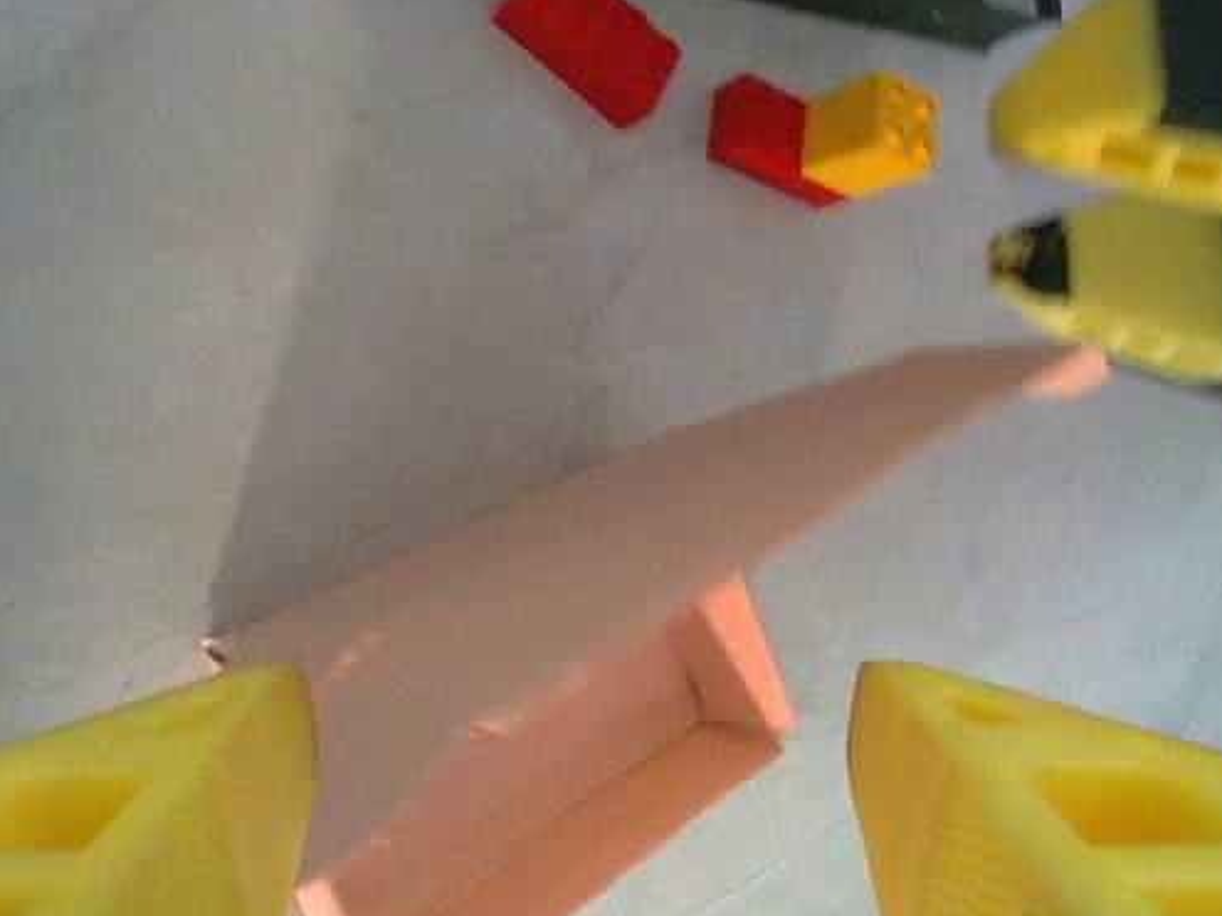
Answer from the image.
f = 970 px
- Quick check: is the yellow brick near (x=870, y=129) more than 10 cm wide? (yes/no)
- No.
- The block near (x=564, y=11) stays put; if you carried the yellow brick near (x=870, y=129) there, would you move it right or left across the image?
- Left.
